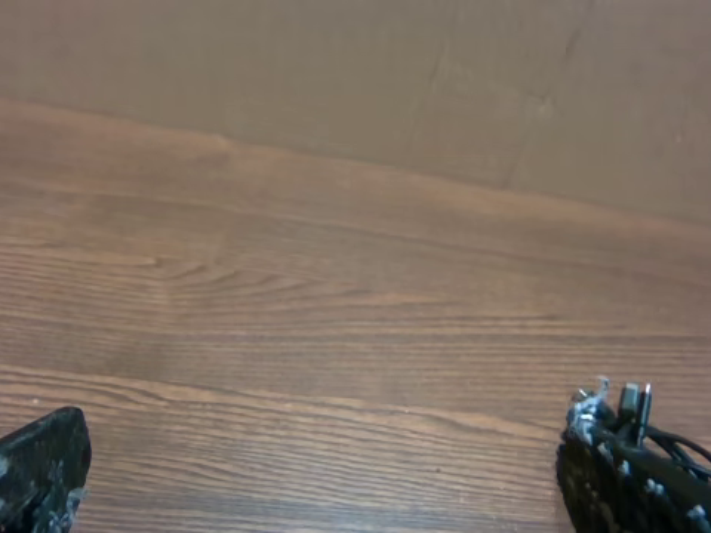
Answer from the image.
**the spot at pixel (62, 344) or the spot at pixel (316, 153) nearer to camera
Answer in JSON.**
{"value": "spot at pixel (62, 344)"}

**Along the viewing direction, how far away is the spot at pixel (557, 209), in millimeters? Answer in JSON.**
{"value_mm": 643}

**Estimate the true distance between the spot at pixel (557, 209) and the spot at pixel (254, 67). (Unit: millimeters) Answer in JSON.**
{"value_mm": 422}

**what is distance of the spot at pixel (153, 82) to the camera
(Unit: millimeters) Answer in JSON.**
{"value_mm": 549}

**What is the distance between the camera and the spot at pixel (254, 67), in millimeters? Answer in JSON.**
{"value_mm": 549}

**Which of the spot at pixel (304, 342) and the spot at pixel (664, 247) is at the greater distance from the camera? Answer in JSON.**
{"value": "spot at pixel (664, 247)"}

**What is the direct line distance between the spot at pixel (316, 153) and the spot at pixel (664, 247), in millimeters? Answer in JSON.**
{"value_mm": 459}

